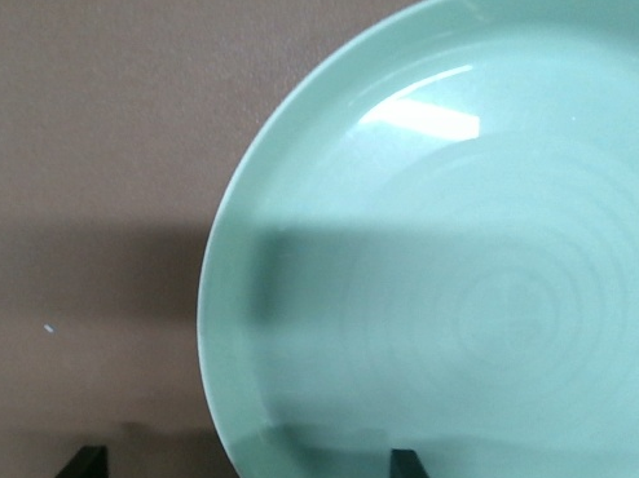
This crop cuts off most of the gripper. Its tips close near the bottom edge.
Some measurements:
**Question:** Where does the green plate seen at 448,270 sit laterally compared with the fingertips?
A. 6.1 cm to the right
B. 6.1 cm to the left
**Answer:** A. 6.1 cm to the right

